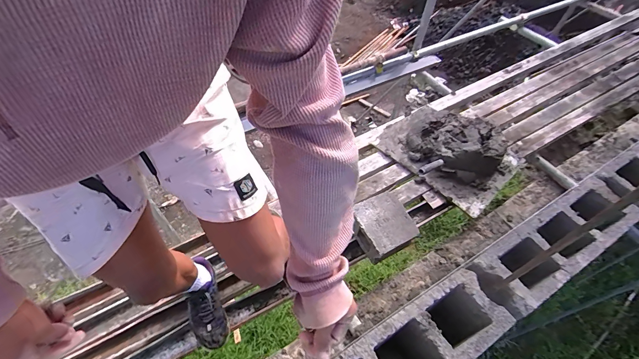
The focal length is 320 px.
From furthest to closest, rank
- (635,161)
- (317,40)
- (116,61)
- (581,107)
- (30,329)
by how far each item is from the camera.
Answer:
(581,107)
(635,161)
(30,329)
(317,40)
(116,61)

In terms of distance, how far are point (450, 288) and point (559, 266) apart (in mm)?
229

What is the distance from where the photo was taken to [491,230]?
4.512 feet

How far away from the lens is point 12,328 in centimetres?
39.1

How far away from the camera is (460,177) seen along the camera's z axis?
1.400 meters

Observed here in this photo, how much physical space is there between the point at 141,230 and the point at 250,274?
218 mm

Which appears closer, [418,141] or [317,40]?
[317,40]

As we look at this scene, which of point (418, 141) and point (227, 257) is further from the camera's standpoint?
point (418, 141)

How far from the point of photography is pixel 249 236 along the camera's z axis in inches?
21.45

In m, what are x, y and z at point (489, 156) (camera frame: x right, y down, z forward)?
(0.730, -0.098, 1.374)

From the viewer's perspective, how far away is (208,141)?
47.6 centimetres

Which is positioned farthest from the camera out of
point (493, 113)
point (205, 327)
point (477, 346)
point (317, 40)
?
point (493, 113)

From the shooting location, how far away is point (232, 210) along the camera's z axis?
0.502 metres

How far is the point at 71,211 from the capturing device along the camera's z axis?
467 mm

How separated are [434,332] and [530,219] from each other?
0.337 m

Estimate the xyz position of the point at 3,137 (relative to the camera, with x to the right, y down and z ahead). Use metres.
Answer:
(-0.219, -0.029, 0.221)

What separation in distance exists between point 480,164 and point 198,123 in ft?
4.147

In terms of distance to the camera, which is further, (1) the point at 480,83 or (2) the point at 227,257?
(1) the point at 480,83

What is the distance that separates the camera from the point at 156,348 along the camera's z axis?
988 millimetres

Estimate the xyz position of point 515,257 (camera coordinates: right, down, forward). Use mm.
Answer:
(374, 149, 610)

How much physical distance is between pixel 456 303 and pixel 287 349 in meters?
0.665

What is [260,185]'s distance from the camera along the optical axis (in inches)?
21.18

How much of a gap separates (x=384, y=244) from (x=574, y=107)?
1.887 m
